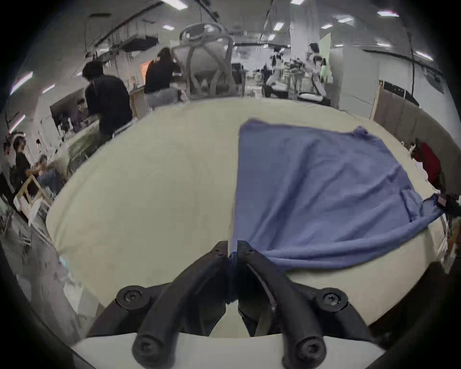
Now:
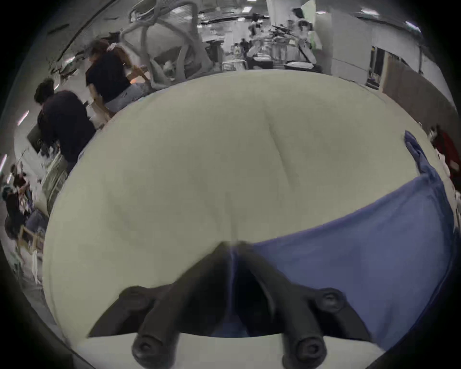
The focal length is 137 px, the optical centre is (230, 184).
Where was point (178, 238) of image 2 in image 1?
[224, 149]
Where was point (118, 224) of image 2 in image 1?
[186, 148]
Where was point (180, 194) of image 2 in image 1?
[225, 139]
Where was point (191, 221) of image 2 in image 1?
[230, 145]
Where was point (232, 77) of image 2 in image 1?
[251, 101]
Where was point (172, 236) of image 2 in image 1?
[221, 149]
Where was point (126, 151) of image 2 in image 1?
[184, 126]
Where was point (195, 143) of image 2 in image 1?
[230, 127]
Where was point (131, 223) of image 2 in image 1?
[197, 147]
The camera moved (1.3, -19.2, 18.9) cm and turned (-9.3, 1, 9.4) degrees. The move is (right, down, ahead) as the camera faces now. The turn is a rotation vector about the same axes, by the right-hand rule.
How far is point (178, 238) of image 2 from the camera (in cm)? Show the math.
In image 1: (224, 149)
Lens distortion: too large to triangulate
Estimated depth ~ 12.8 cm
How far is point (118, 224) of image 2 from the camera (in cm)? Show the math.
In image 1: (186, 148)
Lens distortion: too large to triangulate
Estimated depth ~ 14.7 cm
